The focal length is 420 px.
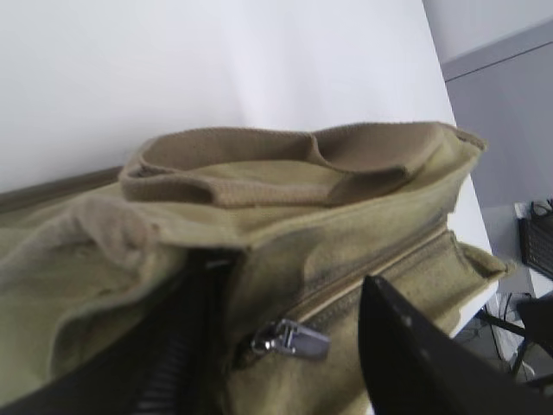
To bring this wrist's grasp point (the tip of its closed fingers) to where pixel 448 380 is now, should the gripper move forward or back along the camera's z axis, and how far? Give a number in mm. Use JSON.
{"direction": "back", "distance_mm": 49}

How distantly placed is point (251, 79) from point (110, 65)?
122mm

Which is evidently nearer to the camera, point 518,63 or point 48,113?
point 48,113

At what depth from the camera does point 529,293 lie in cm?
112.6

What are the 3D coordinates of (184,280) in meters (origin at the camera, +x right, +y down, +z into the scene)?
(-0.024, 0.022, 0.110)

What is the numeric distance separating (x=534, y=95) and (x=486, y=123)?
11.3cm

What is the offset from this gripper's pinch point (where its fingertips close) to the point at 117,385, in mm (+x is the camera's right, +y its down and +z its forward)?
(-28, -5, -52)

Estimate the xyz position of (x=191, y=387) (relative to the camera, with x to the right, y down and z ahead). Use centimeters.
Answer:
(-1.9, 4.4, 9.8)

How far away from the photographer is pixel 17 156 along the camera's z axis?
0.762ft

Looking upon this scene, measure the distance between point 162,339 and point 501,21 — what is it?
2.266 ft

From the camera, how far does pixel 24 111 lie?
23.9 centimetres

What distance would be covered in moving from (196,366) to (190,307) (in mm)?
15

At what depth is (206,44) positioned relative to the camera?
1.105ft

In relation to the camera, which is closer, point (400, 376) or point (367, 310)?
point (400, 376)

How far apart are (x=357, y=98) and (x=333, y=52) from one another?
5.6 centimetres

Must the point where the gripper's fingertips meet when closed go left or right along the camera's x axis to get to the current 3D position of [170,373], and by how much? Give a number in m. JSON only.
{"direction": "left", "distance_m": 0.023}

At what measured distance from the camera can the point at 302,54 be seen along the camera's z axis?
1.374ft

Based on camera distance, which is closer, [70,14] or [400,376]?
[400,376]

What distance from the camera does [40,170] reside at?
23.8 centimetres

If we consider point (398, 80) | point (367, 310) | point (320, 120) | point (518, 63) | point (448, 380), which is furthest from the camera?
point (518, 63)

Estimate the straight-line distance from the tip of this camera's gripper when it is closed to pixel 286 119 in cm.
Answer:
28.4

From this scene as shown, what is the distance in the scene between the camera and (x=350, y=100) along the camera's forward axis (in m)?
0.462

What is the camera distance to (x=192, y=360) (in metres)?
0.097

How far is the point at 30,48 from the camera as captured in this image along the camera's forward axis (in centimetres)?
24.7

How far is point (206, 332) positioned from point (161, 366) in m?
0.033

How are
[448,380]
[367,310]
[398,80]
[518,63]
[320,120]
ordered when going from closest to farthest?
[448,380] < [367,310] < [320,120] < [398,80] < [518,63]

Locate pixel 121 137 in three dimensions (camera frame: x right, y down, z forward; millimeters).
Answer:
(-100, -35, 274)
